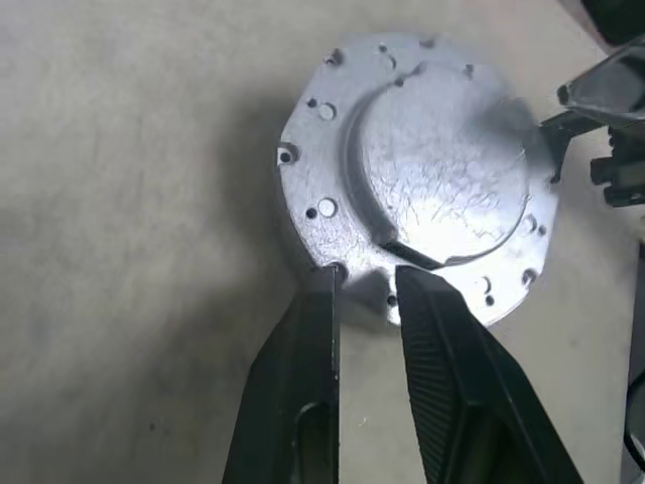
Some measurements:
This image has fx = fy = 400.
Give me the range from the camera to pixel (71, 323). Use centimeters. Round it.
About 9 centimeters.
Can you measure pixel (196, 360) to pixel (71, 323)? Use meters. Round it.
About 0.03 meters.
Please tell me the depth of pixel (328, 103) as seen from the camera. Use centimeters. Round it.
About 11 centimeters.
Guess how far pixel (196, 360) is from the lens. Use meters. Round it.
About 0.10 meters.
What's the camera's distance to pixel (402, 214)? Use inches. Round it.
About 4 inches.
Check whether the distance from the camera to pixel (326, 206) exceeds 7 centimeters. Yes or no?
Yes.
